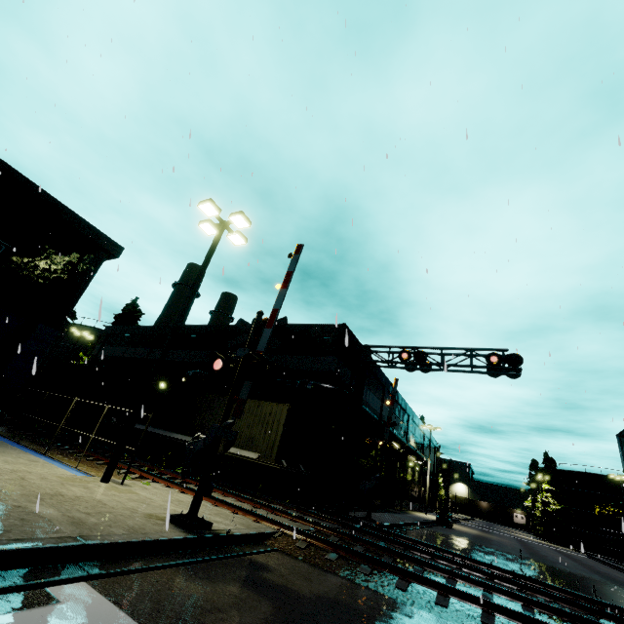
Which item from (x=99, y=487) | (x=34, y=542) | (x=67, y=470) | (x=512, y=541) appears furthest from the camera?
(x=512, y=541)

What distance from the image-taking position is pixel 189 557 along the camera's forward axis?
5.45 m

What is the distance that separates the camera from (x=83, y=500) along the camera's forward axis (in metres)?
6.48

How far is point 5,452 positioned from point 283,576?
1023cm

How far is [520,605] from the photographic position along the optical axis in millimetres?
7336

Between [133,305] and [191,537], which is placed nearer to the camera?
[191,537]

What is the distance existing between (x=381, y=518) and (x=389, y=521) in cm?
68

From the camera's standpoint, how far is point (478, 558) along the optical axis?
14688 mm

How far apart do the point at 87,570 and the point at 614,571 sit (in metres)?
42.2

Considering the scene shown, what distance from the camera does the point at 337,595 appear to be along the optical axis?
18.6 ft

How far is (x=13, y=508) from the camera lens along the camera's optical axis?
16.5 feet

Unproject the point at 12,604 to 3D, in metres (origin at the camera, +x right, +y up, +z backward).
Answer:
(-3.06, -2.98, -3.19)

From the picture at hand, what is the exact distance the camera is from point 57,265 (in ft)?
54.1

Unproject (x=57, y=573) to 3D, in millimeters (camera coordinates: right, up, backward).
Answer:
(-3125, -3209, -3824)

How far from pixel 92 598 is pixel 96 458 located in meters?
11.5

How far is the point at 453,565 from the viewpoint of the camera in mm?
9891

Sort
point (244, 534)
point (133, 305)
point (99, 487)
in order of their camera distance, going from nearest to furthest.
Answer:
1. point (244, 534)
2. point (99, 487)
3. point (133, 305)

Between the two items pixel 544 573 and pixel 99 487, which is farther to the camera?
pixel 544 573

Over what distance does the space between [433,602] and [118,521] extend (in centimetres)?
625

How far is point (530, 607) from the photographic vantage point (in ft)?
23.2

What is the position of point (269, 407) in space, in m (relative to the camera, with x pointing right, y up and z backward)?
(-2.12, -4.75, -15.59)

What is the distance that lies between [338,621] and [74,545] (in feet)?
12.8

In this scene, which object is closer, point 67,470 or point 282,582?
point 282,582
